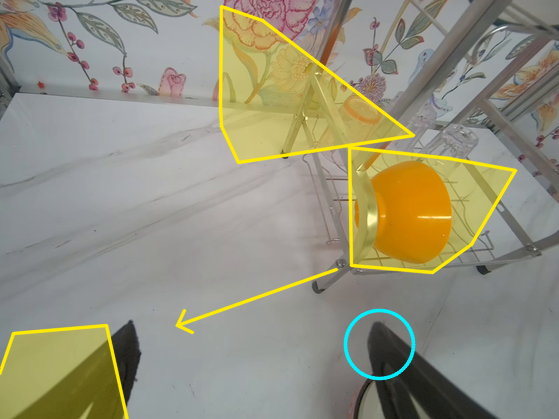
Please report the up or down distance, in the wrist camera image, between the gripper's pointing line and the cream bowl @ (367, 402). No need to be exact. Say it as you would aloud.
Down six inches
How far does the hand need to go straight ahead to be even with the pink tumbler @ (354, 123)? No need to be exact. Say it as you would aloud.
Eleven inches
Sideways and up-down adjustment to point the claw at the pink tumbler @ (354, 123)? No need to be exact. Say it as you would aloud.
Right six inches, up one inch
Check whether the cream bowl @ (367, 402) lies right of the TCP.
Yes
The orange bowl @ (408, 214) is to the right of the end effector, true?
Yes
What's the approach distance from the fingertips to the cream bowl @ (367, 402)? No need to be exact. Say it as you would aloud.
Two inches
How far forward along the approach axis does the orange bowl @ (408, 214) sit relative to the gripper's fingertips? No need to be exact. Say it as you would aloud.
Six inches
